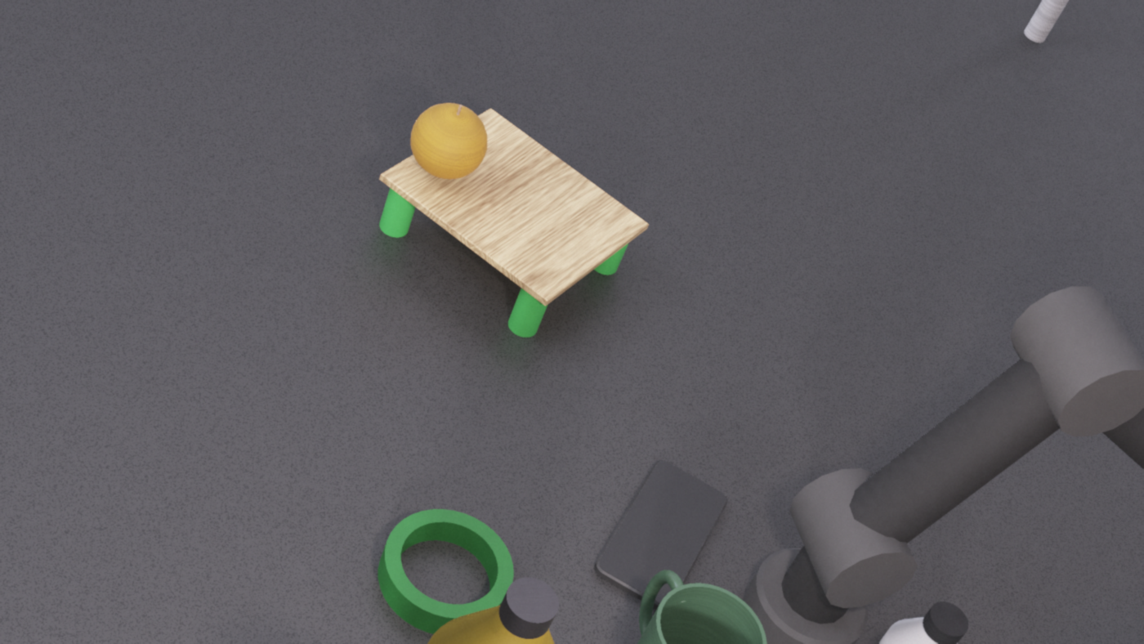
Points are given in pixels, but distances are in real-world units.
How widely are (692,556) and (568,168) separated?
1.346 feet

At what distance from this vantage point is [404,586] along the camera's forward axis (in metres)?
1.288

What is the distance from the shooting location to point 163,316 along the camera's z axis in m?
1.433

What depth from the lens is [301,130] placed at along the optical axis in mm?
1645

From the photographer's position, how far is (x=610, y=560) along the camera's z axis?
138.4 centimetres

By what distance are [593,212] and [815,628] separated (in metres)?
0.445

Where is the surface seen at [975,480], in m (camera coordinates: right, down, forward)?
(0.294, 0.115, 1.265)

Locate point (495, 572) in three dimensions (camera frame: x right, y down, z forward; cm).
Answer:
(-5.9, 19.2, 133.1)

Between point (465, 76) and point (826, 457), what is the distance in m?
0.552

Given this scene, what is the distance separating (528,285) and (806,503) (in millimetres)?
324

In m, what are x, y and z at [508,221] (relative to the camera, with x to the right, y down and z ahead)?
(-0.057, -0.090, 1.550)

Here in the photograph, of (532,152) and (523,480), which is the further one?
(532,152)

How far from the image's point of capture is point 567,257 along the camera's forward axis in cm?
153.9

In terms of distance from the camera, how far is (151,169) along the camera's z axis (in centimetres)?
154.8

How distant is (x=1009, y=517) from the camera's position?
1.566m

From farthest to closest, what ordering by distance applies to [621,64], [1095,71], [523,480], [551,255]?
1. [1095,71]
2. [621,64]
3. [551,255]
4. [523,480]

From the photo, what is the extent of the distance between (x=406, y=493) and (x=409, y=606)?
0.122 meters

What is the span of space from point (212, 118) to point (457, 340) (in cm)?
33.1

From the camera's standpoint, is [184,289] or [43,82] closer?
[184,289]

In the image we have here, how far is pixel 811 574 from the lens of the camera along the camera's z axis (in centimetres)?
134.1

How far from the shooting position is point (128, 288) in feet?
4.735

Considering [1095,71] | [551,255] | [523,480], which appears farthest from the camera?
[1095,71]

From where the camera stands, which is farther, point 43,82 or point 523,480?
point 43,82
